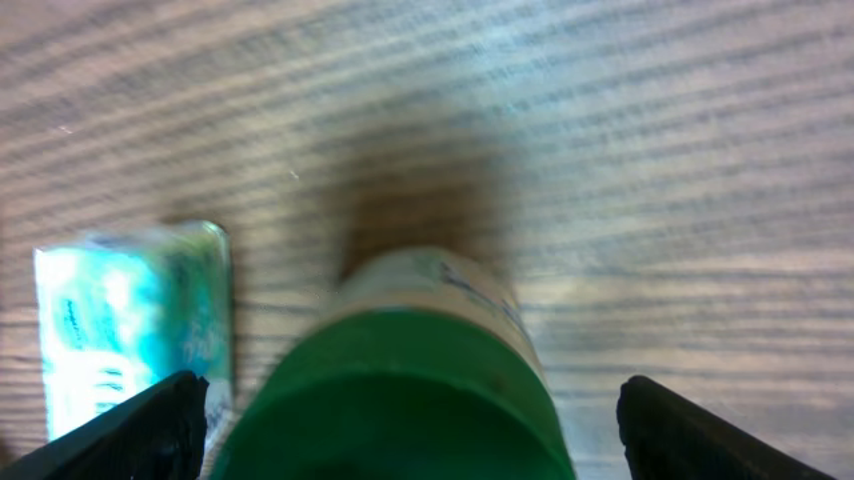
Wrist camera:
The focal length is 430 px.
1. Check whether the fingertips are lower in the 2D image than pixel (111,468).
no
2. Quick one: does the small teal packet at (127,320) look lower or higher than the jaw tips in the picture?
higher
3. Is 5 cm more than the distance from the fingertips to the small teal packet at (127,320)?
no
